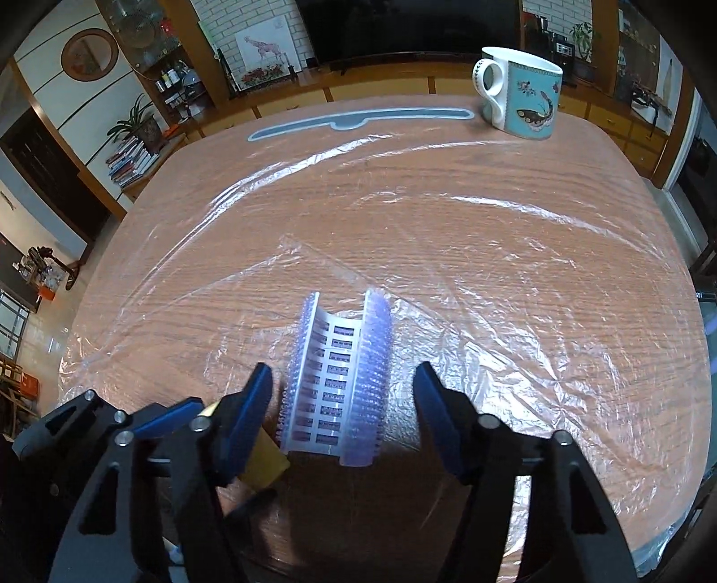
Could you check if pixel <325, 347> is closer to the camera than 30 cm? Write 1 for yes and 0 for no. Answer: 1
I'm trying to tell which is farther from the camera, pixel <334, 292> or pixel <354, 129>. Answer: pixel <354, 129>
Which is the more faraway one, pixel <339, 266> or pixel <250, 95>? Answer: pixel <250, 95>
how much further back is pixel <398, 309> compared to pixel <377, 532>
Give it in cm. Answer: 5.1
